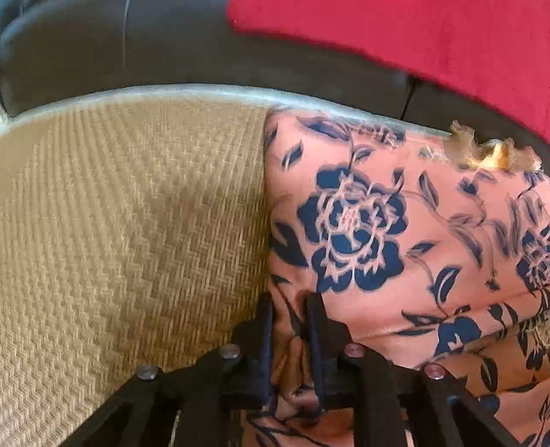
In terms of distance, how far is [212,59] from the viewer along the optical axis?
250 mm

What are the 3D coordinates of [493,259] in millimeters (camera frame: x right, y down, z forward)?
(152, 24, 138)

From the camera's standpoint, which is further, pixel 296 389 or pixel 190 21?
pixel 190 21

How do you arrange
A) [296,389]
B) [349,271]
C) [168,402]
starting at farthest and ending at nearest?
[349,271] > [296,389] > [168,402]

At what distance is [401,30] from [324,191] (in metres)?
0.23

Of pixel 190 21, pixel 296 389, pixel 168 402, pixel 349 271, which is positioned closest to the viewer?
pixel 168 402

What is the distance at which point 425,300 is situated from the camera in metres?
0.12

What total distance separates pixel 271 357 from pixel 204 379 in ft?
0.09

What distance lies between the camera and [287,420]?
0.268 feet

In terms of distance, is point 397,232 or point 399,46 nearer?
point 397,232

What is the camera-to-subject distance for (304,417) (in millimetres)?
82

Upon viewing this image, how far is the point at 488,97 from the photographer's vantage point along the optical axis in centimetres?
23.5

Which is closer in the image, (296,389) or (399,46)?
(296,389)

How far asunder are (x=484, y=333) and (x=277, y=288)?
0.13 metres

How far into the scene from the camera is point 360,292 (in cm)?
12.0

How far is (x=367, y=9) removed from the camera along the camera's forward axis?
19.9 cm

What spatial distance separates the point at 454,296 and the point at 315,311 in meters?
0.09

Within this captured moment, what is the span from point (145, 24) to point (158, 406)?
1.104 ft

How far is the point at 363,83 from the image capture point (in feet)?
0.87

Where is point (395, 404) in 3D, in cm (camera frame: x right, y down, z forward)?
(3.1, 4.7, 5.2)

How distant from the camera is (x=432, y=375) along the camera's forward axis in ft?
0.20

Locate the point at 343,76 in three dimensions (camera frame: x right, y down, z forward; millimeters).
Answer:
(76, -167, 262)

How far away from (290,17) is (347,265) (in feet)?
0.82
